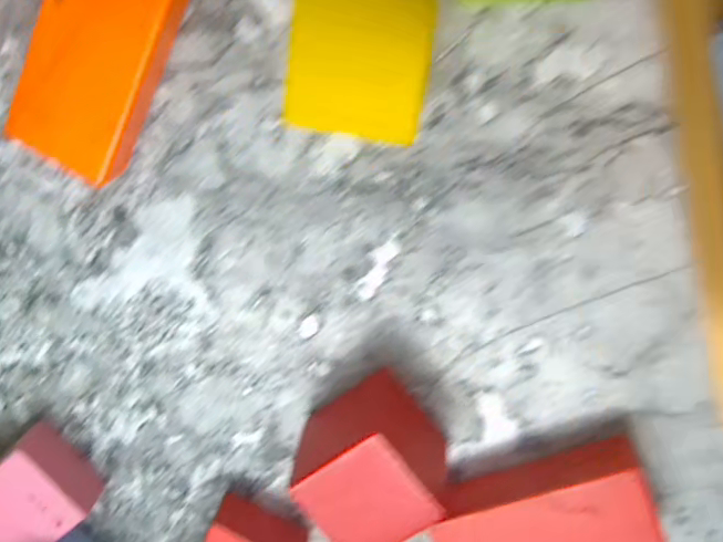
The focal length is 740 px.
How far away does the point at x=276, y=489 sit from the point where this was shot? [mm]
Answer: 235 millimetres
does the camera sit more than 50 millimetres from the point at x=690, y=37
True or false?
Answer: True
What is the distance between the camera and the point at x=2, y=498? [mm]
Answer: 231 millimetres
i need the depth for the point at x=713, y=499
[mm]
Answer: 215 millimetres
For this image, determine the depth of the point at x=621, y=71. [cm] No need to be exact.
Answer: 18 centimetres
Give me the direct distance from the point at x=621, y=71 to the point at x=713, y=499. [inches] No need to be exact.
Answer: 5 inches
